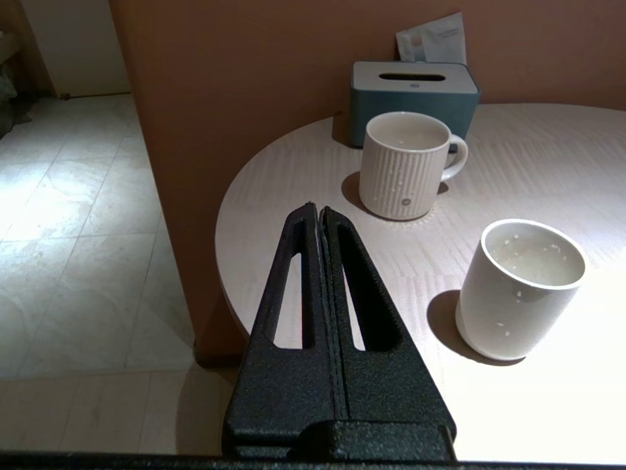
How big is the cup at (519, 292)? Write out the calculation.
True span ~ 11.8 cm
Opposite edges: (494, 359), (545, 224)
Apparent span = sqrt((545 - 494)**2 + (359 - 224)**2) = 144 px
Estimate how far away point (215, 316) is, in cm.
114.4
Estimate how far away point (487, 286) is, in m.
0.320
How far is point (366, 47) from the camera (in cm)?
67.6
